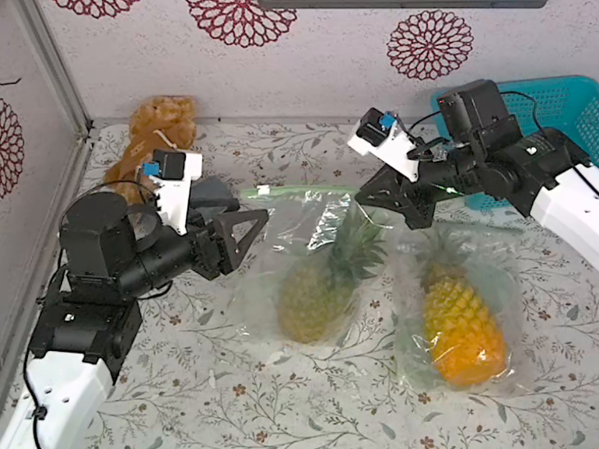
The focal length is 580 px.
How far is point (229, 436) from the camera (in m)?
0.837
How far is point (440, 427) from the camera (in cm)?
84.2
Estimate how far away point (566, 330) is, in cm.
94.4
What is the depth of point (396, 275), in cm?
100.0
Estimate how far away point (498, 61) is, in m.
1.182
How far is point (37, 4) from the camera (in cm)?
104.6
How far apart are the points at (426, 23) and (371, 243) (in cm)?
51.2
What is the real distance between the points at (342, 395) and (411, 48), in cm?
66.9
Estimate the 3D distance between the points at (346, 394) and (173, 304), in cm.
32.1
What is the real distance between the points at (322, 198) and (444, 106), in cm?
20.2
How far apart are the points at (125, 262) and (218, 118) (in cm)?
72.7
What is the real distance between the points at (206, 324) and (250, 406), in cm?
15.8
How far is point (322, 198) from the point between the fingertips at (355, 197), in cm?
4.6
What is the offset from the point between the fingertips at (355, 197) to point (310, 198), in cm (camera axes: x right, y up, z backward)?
-5.9, 0.0, 2.3
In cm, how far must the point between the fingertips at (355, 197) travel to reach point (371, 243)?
8.3
